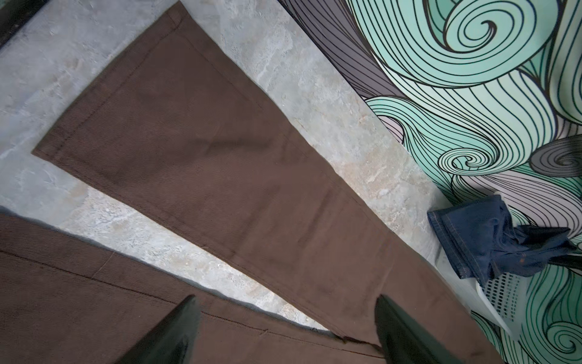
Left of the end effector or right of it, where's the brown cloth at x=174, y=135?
left
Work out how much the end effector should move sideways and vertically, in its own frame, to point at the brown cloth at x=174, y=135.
left: 13.4 cm / up: 2.8 cm
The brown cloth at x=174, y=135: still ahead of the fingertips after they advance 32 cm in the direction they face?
no
